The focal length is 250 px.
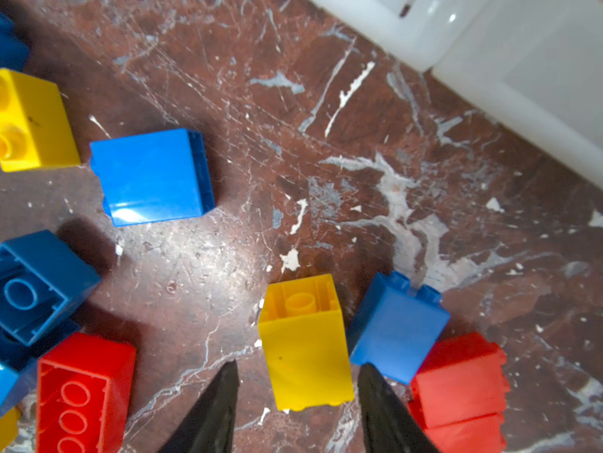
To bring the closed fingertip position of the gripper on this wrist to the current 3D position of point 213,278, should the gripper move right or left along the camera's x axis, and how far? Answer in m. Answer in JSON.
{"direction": "left", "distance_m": 0.042}

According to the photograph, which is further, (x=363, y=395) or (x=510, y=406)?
(x=510, y=406)

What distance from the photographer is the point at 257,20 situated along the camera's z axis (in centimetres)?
9.9

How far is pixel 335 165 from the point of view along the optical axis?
0.112 metres

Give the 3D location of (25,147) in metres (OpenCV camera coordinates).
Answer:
(-0.103, -0.027, 0.092)

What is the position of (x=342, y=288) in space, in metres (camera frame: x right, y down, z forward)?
(0.020, 0.029, 0.126)

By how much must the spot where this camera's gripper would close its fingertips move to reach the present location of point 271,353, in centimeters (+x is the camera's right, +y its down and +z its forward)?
(-1.0, -0.5, 0.3)

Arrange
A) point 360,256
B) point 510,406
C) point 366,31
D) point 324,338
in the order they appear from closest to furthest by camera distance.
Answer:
1. point 366,31
2. point 324,338
3. point 360,256
4. point 510,406

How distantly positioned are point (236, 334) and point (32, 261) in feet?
0.296

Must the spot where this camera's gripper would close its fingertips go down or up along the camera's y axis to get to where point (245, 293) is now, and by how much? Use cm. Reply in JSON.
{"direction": "up", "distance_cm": 1.9}

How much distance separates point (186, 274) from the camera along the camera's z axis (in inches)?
4.88

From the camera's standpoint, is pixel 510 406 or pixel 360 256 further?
pixel 510 406

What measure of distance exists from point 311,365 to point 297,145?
0.084 metres

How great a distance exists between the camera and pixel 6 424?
0.135 metres

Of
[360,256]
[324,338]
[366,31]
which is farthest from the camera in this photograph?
[360,256]

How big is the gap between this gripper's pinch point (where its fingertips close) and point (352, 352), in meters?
0.033

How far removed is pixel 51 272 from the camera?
10.3 cm

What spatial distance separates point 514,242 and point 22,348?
22.6cm

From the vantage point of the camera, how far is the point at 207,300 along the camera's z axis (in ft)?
0.418

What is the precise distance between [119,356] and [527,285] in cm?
20.0

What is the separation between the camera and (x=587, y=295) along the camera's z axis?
12.6cm

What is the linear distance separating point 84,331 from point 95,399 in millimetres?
33

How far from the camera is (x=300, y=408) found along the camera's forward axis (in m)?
0.104

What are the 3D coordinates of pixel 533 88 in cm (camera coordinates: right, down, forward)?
(6.3, -3.5, 7.1)

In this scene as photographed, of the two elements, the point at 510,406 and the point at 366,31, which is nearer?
the point at 366,31

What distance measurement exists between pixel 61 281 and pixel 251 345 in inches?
3.47

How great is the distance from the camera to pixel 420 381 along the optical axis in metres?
0.120
